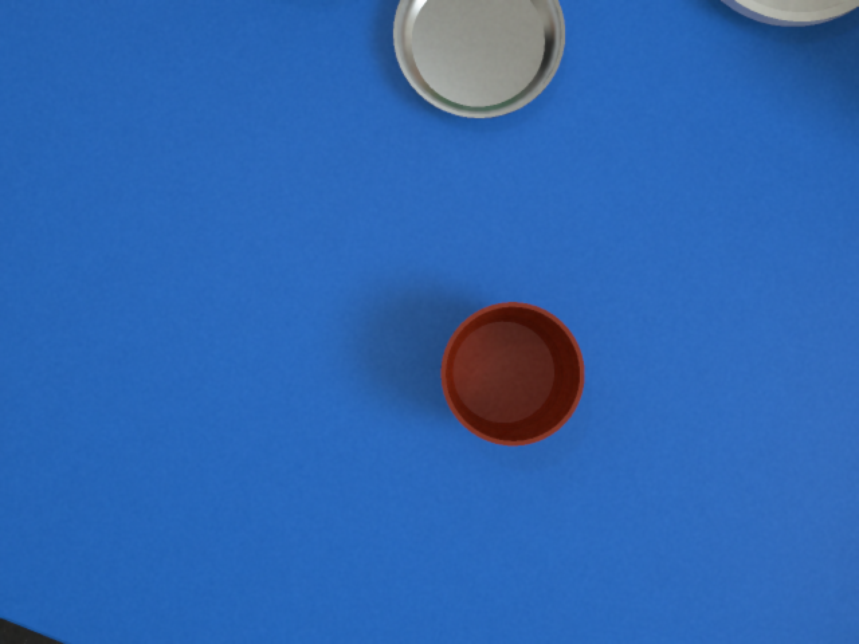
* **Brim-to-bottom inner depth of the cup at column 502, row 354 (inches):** 1.4
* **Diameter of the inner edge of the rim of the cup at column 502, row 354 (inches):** 1.8
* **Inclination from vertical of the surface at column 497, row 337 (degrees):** 90
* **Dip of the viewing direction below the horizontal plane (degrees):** 87
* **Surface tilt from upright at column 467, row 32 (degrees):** 90
